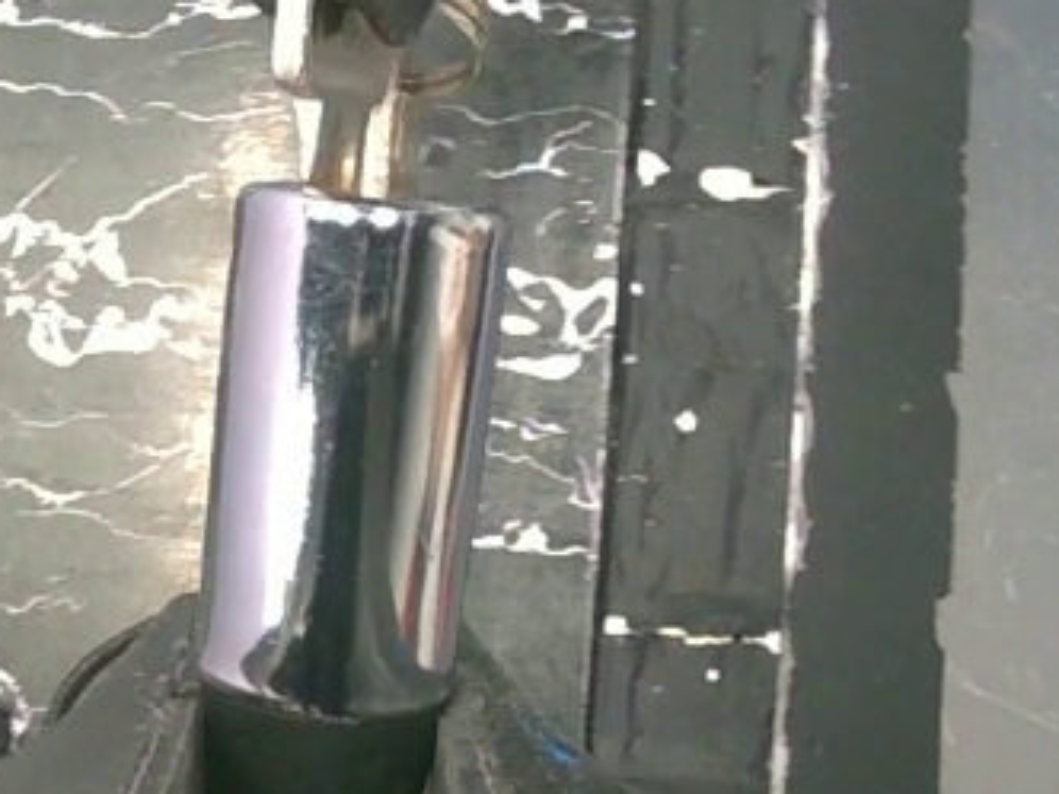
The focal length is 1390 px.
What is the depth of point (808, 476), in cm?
48.9
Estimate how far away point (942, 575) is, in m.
0.481
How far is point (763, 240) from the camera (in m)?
0.505
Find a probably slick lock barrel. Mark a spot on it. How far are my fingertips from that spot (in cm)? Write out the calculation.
Where the fingertips would meet: at (317, 630), depth ≈ 14.9 cm
Probably slick lock barrel: at (368, 279), depth ≈ 10.2 cm
Forward = object depth − fingertip depth = 10.2 − 14.9 = -4.7 cm
Right of the fingertips ≈ 0.5 cm
Down from the fingertips ≈ -3.1 cm
Straight-line distance = √(forward² + right² + down²) = √((-4.7)² + 0.5² + (-3.1)²) = 5.7 cm
